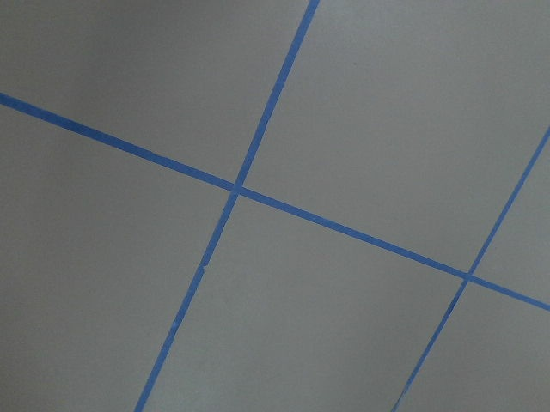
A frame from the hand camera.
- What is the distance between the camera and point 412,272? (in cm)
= 57.3
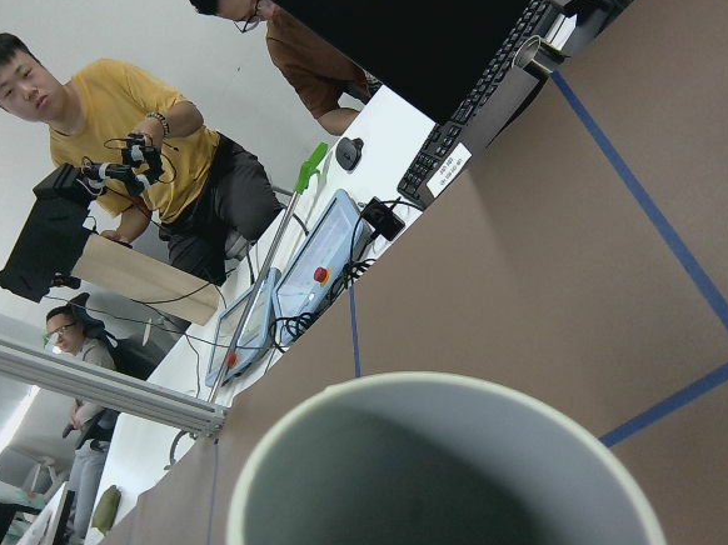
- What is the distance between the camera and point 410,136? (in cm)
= 113.9
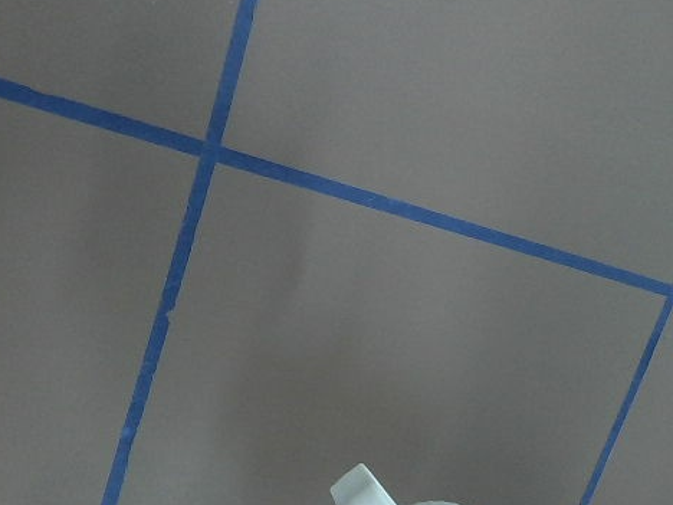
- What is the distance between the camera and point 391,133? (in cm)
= 42.9
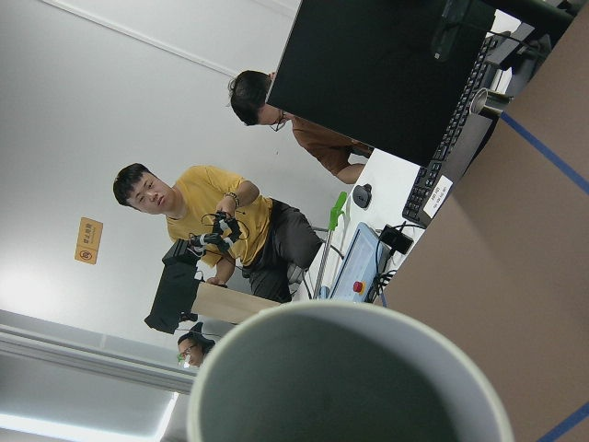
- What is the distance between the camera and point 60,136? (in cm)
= 262.9
